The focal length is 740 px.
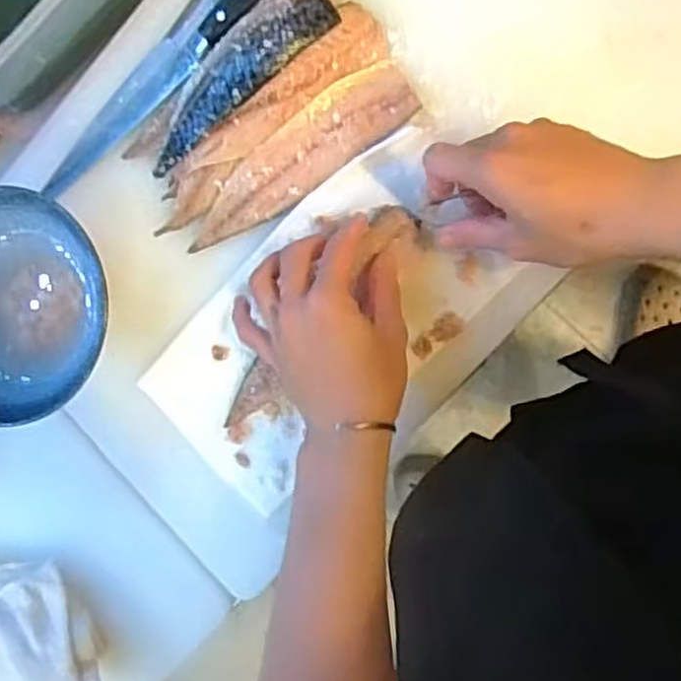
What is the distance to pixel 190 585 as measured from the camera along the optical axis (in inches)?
23.42

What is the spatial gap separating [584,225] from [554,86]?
14.6 centimetres

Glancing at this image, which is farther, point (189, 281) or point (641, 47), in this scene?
point (189, 281)

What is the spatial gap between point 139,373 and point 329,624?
26.7cm

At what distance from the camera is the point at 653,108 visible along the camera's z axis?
511 mm

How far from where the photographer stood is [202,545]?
1.942ft

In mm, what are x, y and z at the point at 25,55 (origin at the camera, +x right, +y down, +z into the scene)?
(-247, -223, 551)

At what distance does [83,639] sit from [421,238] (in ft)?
1.33

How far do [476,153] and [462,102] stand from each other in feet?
0.34

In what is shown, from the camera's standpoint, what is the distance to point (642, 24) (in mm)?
514

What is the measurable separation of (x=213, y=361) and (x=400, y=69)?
26.5 cm

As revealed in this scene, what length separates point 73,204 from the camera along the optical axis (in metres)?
0.59

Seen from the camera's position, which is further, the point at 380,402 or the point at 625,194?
the point at 380,402

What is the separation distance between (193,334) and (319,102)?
205mm

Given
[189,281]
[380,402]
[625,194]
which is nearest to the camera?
[625,194]

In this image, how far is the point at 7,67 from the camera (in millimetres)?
547

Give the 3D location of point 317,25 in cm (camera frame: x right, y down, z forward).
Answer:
(-1.6, -22.6, 51.2)

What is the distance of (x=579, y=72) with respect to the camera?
52.3 cm

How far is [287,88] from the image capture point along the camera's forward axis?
1.715 feet

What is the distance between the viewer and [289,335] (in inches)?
18.83

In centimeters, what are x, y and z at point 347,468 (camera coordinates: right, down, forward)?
(0.3, 7.6, 45.0)

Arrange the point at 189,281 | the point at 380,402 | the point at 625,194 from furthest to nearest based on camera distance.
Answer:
the point at 189,281
the point at 380,402
the point at 625,194
